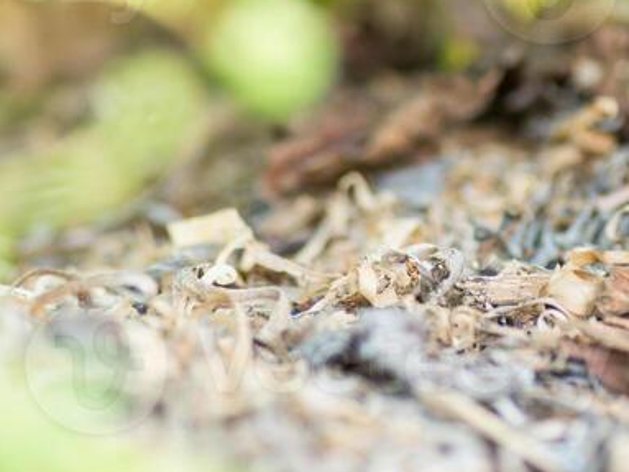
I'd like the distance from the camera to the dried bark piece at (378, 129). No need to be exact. Roughly 40 centimetres.
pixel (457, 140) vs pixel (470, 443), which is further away Pixel (457, 140).
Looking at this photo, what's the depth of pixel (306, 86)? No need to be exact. Roughly 44 centimetres.
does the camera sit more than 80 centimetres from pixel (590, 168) No.
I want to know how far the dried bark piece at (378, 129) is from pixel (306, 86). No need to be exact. Roughly 4 centimetres.
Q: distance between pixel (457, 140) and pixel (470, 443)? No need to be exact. Roughly 13 centimetres.
